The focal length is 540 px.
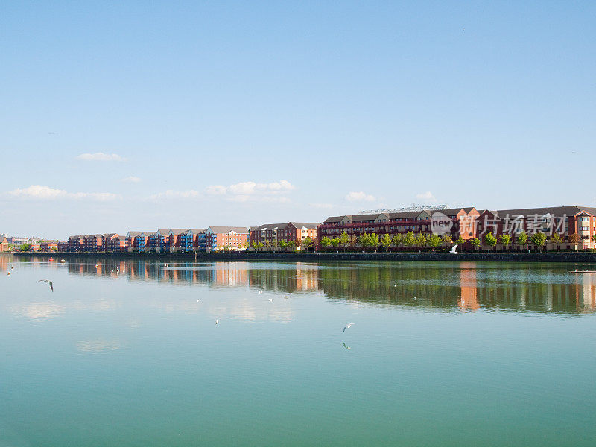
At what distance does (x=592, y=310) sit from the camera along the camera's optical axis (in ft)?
129

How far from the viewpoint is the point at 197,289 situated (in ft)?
194

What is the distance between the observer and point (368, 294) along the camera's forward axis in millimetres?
50562

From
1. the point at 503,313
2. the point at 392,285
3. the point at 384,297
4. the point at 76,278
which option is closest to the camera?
the point at 503,313

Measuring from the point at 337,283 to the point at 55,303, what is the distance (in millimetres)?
31606

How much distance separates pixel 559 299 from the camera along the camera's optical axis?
4538 cm

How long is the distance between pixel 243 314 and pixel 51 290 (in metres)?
28.9

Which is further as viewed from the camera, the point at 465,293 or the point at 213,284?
the point at 213,284

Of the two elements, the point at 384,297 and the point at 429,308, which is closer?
the point at 429,308

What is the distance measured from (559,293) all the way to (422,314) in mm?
20107

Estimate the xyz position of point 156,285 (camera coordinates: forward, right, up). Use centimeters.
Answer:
(6475, -1693, -742)

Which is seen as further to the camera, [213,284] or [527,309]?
[213,284]

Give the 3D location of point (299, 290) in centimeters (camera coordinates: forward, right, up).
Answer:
(5547, 11, -689)

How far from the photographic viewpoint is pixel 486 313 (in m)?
37.6

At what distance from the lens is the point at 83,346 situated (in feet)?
88.1

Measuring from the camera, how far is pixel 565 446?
47.3ft

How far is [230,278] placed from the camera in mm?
77562

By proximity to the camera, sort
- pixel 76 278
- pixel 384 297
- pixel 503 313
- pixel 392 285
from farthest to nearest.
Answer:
pixel 76 278 → pixel 392 285 → pixel 384 297 → pixel 503 313

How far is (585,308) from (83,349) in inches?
1373

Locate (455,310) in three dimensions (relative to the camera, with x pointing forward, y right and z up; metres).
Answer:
(39.19, 11.38, -6.27)

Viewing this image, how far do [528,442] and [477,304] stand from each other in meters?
28.9

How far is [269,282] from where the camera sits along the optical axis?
67.3 meters

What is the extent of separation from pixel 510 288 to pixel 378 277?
21.1 metres
